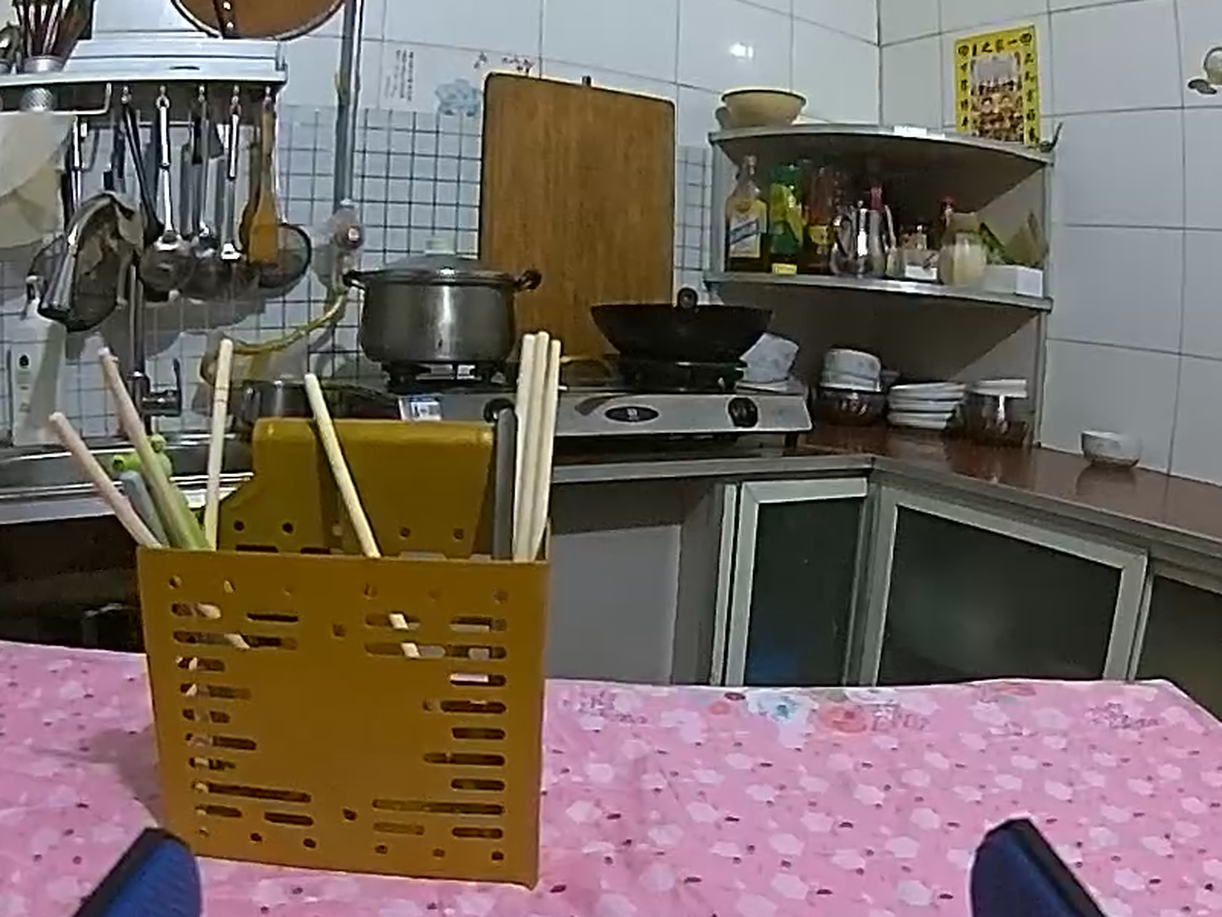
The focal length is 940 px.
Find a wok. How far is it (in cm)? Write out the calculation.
Location: (692, 334)
Endpoints: (594, 321), (766, 329)
Size in pixels = sqrt((766 - 594)^2 + (329 - 321)^2) = 172 px
Real size: about 29.5 cm
Depth = focal length * real size / size in pixels = 940 * 29.5 / 172 = 161.2 cm
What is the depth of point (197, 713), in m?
0.332
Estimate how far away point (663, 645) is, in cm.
151.1
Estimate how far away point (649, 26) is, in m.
1.785
